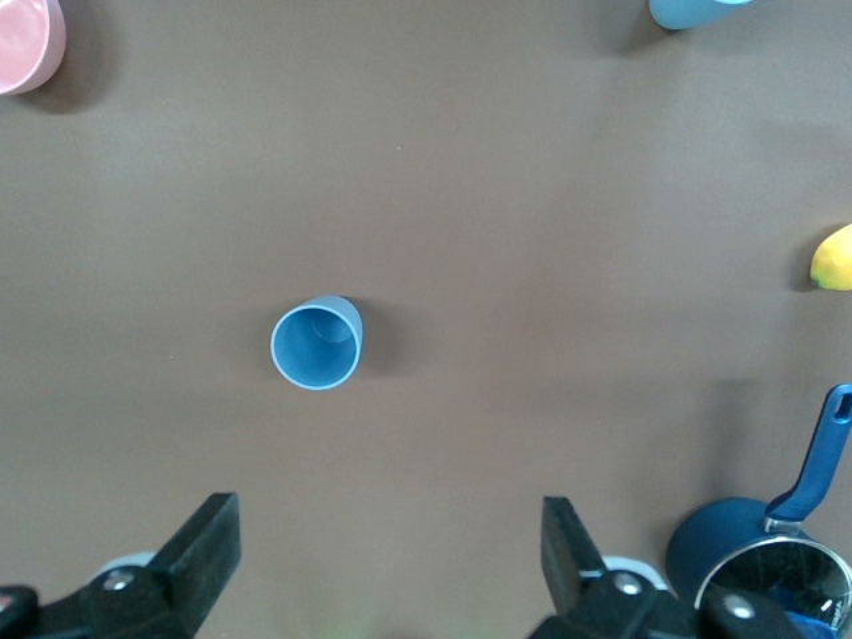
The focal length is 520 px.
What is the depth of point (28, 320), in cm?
56.1
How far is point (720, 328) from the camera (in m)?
0.559
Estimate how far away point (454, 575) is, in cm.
63.8
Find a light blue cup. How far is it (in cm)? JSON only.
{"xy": [314, 345], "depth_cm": 54.3}
